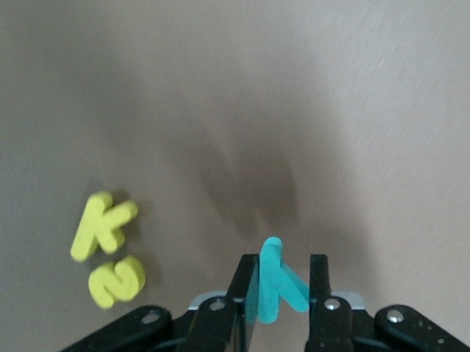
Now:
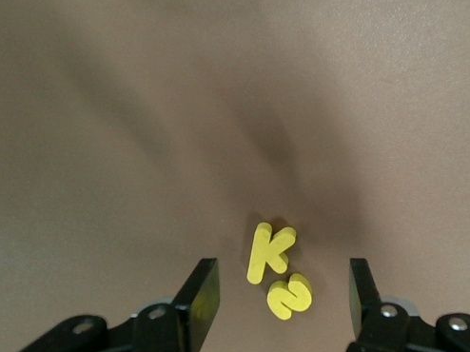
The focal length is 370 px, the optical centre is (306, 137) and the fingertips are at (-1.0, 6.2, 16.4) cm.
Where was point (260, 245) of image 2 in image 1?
[91, 216]
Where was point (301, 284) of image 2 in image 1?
[129, 269]
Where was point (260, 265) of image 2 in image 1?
[87, 240]
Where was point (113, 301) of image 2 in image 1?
out of view
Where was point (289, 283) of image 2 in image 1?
[117, 265]
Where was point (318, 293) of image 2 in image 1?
[151, 283]
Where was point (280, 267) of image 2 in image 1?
[109, 245]
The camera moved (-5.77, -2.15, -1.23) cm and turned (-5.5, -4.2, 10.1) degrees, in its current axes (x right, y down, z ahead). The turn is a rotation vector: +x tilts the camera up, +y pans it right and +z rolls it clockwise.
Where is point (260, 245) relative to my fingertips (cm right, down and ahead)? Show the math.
Same point in image 1: (91, 216)
Lens distortion: small
With the camera's turn undone = (91, 216) rotated by (5.5, 4.2, -10.1) degrees = (142, 209)
Parallax in x = 142 − 260 = -118 px
Pixels from centre = 142 − 306 = -164 px
Depth = (focal length × move right − pixels from centre × move ahead) ÷ parallax = (370 × (-5.77) − (-164) × (-1.23)) ÷ (-118) = (-2134.9 − 201.72) ÷ (-118) = -2336.62 ÷ (-118) = 19.8 cm
Right of the camera = (x − centre x) × depth ÷ focal length = (260 − 306) × 19.8 ÷ 370 = -2.5 cm
Down from the camera = (y − centre y) × depth ÷ focal length = (245 − 137) × 19.8 ÷ 370 = 5.8 cm
From the fingertips = (right, down, depth) − fingertips = (-2.5, 5.8, 19.8) − (-1.0, 6.2, 16.4) = (-1.5, -0.4, 3.4) cm
Would the fingertips close on that exact spot? no
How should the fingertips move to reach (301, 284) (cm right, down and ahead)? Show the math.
Same point in image 1: (129, 269)
Lens distortion: small
With the camera's turn undone = (129, 269) rotated by (5.5, 4.2, -10.1) degrees = (187, 252)
Parallax in x = 187 − 301 = -114 px
Pixels from centre = 187 − 306 = -119 px
Depth = (focal length × move right − pixels from centre × move ahead) ÷ parallax = (370 × (-5.77) − (-119) × (-1.23)) ÷ (-114) = (-2134.9 − 146.37) ÷ (-114) = -2281.27 ÷ (-114) = 20.0 cm
Right of the camera = (x − centre x) × depth ÷ focal length = (301 − 306) × 20.0 ÷ 370 = -0.3 cm
Down from the camera = (y − centre y) × depth ÷ focal length = (284 − 137) × 20.0 ÷ 370 = 7.9 cm
From the fingertips = (right, down, depth) − fingertips = (-0.3, 7.9, 20.0) − (-1.0, 6.2, 16.4) = (0.7, 1.7, 3.6) cm
Would the fingertips close on that exact spot? no
